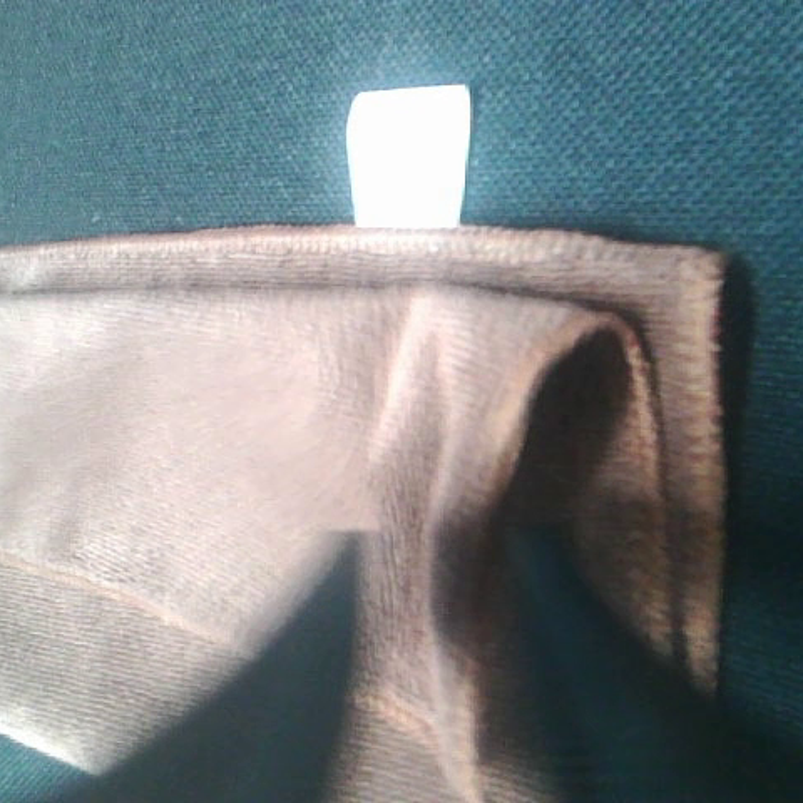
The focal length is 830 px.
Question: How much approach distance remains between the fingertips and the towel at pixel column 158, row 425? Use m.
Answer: Looks like 0.054 meters.

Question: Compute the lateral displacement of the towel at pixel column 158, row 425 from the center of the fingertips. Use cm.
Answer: Just about 5.5 centimeters to the left.

